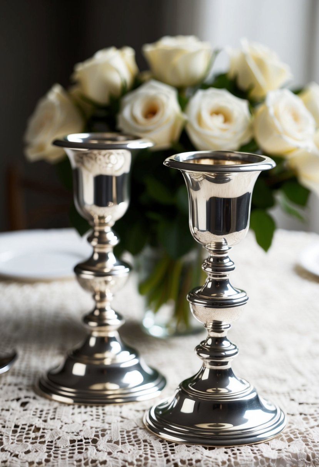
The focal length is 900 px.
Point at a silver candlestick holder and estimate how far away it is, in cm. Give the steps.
Pixel: (216, 309)
Opposite edges: (214, 445), (221, 151)
Size in the image = √((221 − 214)² + (445 − 151)²) = 294 px
Actual size ≈ 19.8 cm
Distance = focal length × actual size ÷ size in the image = 900 × 19.8 ÷ 294 = 60.6 cm
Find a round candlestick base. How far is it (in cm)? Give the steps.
Pixel: (215, 418)
Opposite edges: (145, 418), (285, 419)
Size in the image = √((285 − 145)² + (419 − 418)²) = 140 px
Actual size ≈ 9.4 cm
Distance = focal length × actual size ÷ size in the image = 900 × 9.4 ÷ 140 = 60.4 cm
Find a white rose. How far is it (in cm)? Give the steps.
Pixel: (51, 125)
Opposite edges: (34, 159), (66, 92)
Size in the image = √((66 − 34)² + (159 − 92)²) = 74 px
Actual size ≈ 6.7 cm
Distance = focal length × actual size ÷ size in the image = 900 × 6.7 ÷ 74 = 81.5 cm
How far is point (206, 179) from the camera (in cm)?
58.3
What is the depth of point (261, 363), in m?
0.735
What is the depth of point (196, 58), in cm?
79.1
